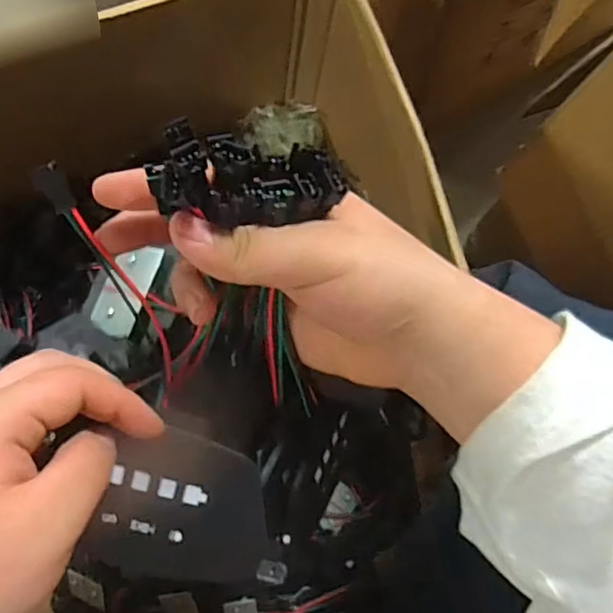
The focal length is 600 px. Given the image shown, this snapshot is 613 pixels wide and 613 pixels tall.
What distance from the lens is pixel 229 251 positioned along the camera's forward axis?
21.0cm

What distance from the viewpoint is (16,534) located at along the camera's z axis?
7.00 inches

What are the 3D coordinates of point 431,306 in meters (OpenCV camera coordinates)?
(0.045, 0.001, 0.223)

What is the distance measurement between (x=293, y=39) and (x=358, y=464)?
42.6 centimetres

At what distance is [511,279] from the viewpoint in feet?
1.406

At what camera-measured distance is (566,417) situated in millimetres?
222

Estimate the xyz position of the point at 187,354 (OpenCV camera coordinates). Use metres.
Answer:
(-0.052, 0.021, 0.255)

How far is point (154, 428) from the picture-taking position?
23.8 cm

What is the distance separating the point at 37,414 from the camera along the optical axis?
0.203 meters

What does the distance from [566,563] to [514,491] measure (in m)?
0.035

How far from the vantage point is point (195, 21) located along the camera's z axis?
1.961ft

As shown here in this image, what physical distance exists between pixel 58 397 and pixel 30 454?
22 mm

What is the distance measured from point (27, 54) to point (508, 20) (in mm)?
629

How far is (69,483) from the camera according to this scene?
0.201 metres

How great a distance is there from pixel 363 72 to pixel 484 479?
1.334 feet

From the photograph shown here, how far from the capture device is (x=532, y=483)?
238mm

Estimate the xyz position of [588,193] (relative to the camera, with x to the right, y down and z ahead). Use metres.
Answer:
(0.232, -0.092, 0.528)
